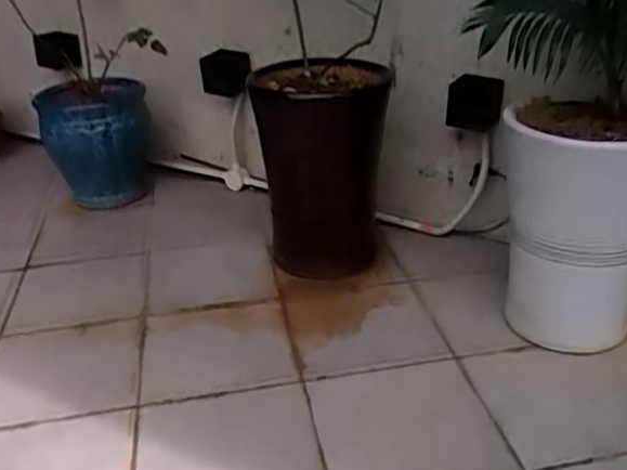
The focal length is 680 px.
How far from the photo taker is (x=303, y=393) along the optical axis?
1233 millimetres

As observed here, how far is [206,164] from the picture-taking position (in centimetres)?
201.5

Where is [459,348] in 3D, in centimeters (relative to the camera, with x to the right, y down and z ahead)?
(28.8, 22.3, 132.7)

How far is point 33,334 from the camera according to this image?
139.5 cm

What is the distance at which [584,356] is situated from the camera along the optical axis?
4.163 ft

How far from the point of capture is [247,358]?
1277mm

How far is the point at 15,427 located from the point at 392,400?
662 millimetres

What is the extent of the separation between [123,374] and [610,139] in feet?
3.055

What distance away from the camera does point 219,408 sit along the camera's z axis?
1202 millimetres

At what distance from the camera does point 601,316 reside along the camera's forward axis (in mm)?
1229

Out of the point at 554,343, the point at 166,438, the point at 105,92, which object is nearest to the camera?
the point at 166,438

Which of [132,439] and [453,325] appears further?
[453,325]

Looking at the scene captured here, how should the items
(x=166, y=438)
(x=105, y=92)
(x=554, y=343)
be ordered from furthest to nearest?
1. (x=105, y=92)
2. (x=554, y=343)
3. (x=166, y=438)

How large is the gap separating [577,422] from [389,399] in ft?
1.079

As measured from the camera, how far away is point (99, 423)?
1182mm

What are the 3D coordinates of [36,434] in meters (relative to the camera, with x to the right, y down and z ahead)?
(-0.476, 0.343, 1.182)

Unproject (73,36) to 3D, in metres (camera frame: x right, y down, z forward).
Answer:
(-0.689, -0.570, 1.968)

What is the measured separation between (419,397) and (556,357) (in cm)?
28.9

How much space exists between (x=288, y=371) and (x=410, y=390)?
0.745 feet

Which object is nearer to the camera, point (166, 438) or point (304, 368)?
point (166, 438)

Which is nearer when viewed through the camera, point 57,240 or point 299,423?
point 299,423

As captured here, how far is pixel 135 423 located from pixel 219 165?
3.195 feet

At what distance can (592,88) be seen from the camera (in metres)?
1.257
